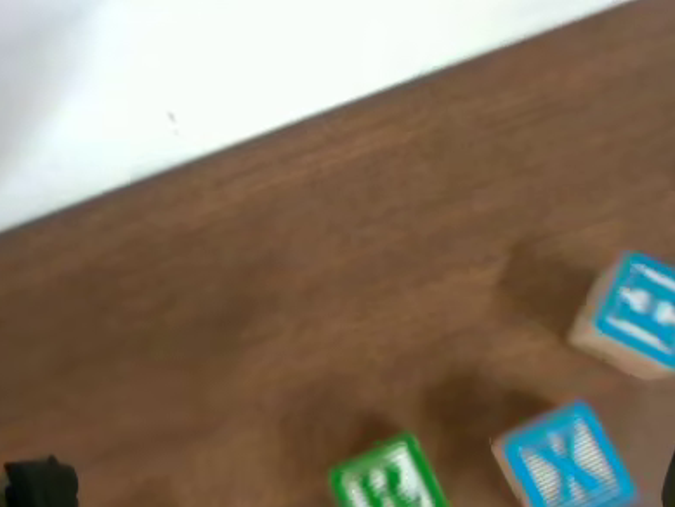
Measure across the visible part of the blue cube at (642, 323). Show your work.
True span ~ 3.8 cm
Edge pixels: (621, 367), (671, 266)
Span in the image = sqrt((671 - 621)**2 + (367 - 266)**2) = 113 px
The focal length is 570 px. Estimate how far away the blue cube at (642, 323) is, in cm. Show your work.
Depth = focal length * true span / span in the image = 570 * 3.8 / 113 = 19.2 cm
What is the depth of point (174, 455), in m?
0.219
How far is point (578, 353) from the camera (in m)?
0.212
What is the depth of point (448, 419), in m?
0.211
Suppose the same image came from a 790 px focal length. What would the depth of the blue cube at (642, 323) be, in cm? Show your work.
Depth = focal length * true span / span in the image = 790 * 3.8 / 113 = 26.6 cm
